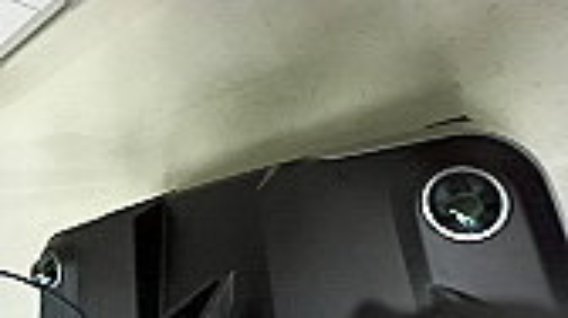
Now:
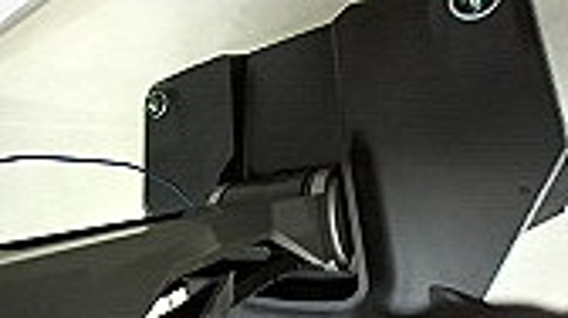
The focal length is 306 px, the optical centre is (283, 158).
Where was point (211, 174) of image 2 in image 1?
out of view
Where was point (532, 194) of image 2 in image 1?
out of view
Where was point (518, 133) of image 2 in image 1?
out of view
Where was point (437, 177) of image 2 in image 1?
out of view
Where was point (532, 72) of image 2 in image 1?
out of view
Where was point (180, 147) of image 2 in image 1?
out of view
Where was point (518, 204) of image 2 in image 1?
out of view
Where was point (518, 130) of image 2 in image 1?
out of view
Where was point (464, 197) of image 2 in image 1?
out of view
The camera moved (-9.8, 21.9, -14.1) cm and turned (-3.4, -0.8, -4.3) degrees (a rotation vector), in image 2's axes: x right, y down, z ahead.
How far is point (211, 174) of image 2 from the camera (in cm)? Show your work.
Match in image 1: out of view, so can't triangulate
Estimated depth ≈ 52.6 cm
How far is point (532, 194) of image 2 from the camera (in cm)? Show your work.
Match in image 1: out of view, so can't triangulate
Estimated depth ≈ 32.7 cm
